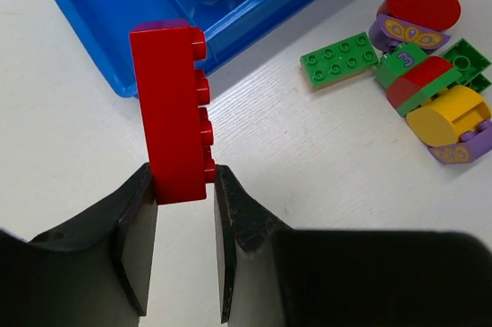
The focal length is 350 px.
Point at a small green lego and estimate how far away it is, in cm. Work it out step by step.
Pixel: (340, 62)
Endpoints: (307, 74), (372, 48)
Size in pixels = √((372 - 307)² + (74 - 48)²) = 70 px
Physical size ≈ 6.3 cm
Depth = focal length · physical size / size in pixels = 350 · 6.3 / 70 = 31.5 cm
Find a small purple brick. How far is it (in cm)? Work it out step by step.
Pixel: (475, 145)
Endpoints: (460, 137), (472, 162)
Size in pixels = √((472 - 460)² + (162 - 137)²) = 28 px
Physical size ≈ 2.1 cm
Depth = focal length · physical size / size in pixels = 350 · 2.1 / 28 = 26.2 cm
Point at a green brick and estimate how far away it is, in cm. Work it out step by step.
Pixel: (391, 67)
Endpoints: (391, 53), (405, 72)
Size in pixels = √((405 - 391)² + (72 - 53)²) = 24 px
Physical size ≈ 2.1 cm
Depth = focal length · physical size / size in pixels = 350 · 2.1 / 24 = 30.6 cm
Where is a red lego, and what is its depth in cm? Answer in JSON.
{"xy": [421, 4], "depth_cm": 31.8}
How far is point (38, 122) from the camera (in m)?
0.401
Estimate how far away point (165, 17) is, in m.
0.388
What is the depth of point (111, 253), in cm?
7.2
